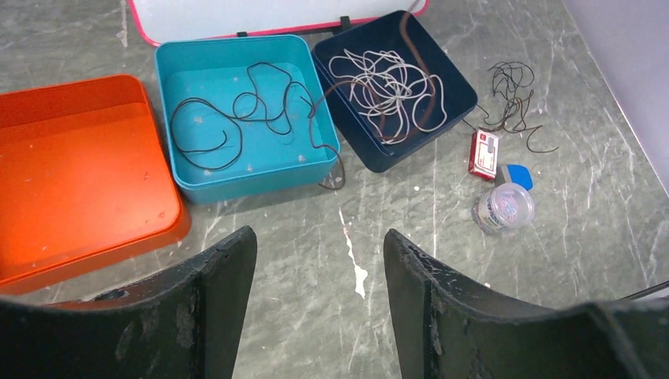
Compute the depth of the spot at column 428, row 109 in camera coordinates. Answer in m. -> 0.518 m
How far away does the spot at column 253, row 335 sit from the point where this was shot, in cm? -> 36.6 cm
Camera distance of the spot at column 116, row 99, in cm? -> 39.6 cm
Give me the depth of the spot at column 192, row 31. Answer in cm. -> 42.4 cm
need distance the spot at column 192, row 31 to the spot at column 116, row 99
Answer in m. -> 0.125 m
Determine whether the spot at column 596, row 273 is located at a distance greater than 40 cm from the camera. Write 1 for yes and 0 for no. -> 1
